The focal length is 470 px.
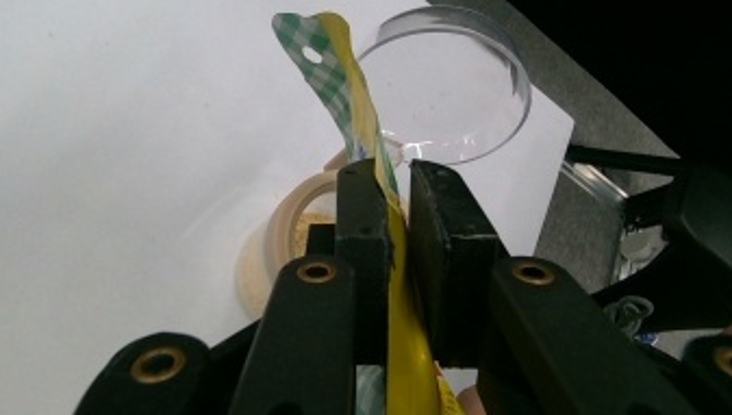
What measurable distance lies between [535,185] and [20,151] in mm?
383

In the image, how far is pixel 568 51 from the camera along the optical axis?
1.290 m

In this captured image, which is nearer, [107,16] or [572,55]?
[107,16]

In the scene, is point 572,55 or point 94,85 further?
point 572,55

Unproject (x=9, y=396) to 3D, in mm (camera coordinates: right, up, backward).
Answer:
(-178, -94, -229)

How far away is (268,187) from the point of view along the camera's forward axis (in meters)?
0.318

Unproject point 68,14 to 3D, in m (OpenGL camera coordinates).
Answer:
(-0.192, 0.125, -0.291)

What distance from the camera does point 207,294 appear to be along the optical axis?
28.3 cm

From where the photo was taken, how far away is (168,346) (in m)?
0.062

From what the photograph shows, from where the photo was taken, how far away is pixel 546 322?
0.064 metres

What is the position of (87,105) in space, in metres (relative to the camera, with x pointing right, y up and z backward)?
(-0.172, 0.063, -0.281)

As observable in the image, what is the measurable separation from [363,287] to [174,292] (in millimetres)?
228

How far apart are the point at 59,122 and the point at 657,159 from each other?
141.5 cm

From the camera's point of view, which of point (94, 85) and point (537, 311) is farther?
point (94, 85)

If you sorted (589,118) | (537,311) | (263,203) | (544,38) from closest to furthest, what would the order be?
(537,311) → (263,203) → (544,38) → (589,118)

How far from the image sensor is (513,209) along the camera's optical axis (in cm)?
40.4

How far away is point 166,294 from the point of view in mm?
273

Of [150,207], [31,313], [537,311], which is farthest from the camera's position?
[150,207]

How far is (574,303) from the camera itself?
0.224 ft

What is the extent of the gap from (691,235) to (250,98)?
34.3cm

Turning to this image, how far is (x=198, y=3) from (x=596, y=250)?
1.355 m

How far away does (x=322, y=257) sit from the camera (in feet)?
0.254
